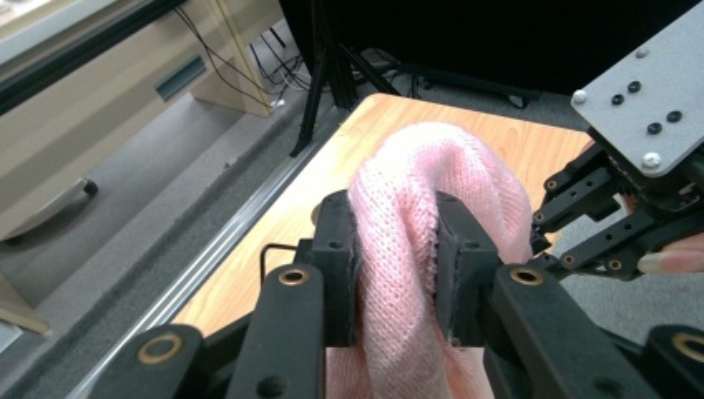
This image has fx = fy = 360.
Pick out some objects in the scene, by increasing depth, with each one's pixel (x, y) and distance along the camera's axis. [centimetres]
beige desk: [533, 152], 46.3 cm
beige desk: [67, 128], 105.6 cm

